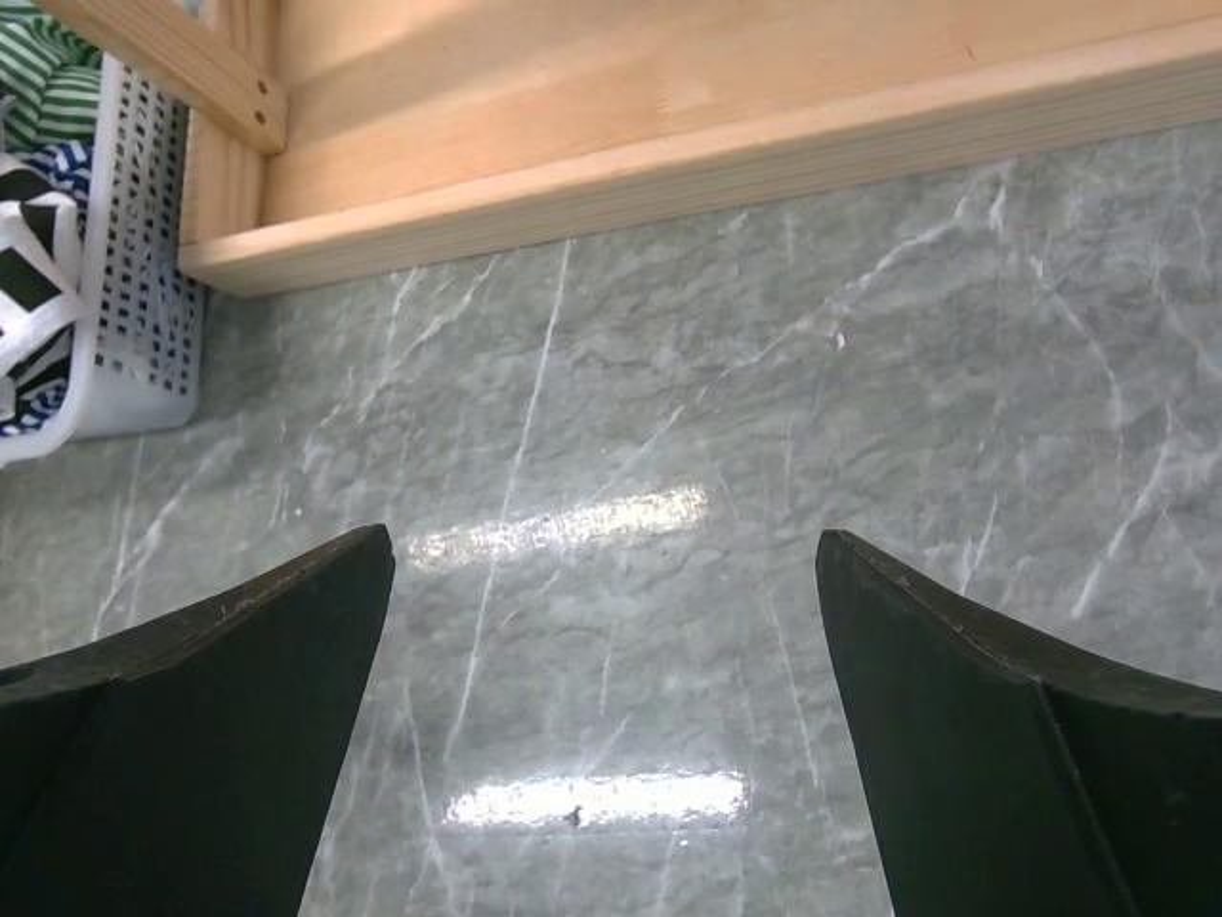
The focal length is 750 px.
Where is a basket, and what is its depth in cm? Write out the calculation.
Location: (134, 381)
Opposite edges: (94, 437), (184, 107)
Apparent size = sqrt((184 - 94)^2 + (437 - 107)^2) = 342 px
Actual size: about 21.0 cm
Distance from the camera = focal length * actual size / apparent size = 750 * 21.0 / 342 = 46.1 cm
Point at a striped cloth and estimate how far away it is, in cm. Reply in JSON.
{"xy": [48, 65], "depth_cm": 42.7}
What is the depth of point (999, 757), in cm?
7.7
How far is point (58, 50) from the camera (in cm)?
43.3
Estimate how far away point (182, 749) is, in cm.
8.2
